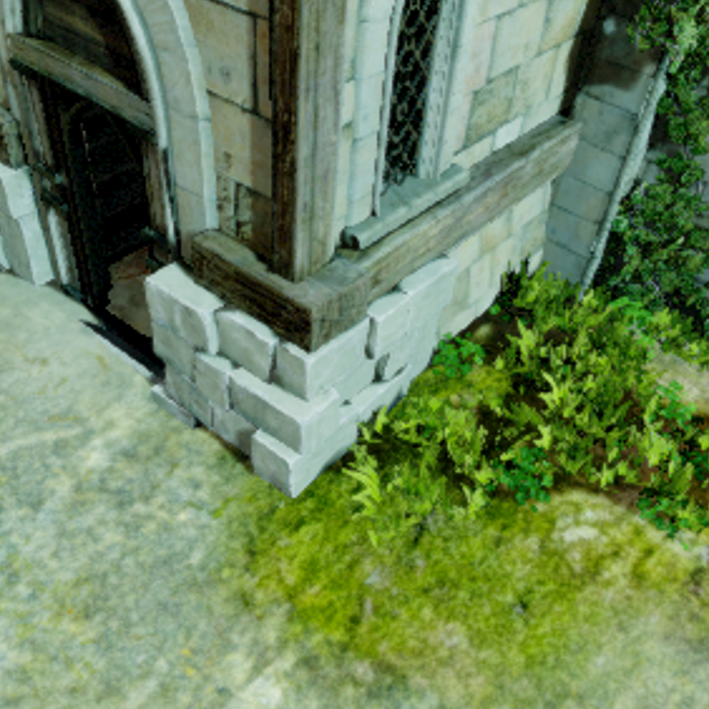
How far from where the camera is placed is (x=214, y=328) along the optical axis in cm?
627

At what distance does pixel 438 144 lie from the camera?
21.5ft

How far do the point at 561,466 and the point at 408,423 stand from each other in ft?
4.44

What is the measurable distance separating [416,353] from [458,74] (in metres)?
2.38

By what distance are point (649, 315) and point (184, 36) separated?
218 inches

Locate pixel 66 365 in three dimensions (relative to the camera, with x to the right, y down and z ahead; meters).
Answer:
(-2.75, 0.13, 7.73)

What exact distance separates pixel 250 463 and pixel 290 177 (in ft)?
8.98

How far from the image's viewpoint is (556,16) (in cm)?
722

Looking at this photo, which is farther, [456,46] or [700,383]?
[700,383]

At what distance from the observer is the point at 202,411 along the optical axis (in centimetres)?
693

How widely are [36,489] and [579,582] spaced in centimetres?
448

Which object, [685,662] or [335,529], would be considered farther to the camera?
[335,529]

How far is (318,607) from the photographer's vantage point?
602 centimetres

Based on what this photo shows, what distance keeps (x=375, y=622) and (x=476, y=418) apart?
1878mm

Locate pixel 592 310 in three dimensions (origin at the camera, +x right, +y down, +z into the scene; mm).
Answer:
(2363, -410, 7998)

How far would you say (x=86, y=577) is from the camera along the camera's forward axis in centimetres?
610

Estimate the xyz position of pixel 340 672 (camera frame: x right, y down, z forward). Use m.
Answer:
(-0.10, 2.30, 5.65)

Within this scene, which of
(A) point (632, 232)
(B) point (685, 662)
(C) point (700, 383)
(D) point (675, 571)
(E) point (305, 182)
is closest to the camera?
(E) point (305, 182)

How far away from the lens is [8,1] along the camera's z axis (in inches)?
253

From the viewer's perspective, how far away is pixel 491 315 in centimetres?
831

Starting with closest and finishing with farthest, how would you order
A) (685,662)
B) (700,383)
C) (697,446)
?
(685,662), (697,446), (700,383)

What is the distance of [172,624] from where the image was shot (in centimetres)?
584

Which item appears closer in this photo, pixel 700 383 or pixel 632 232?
pixel 700 383
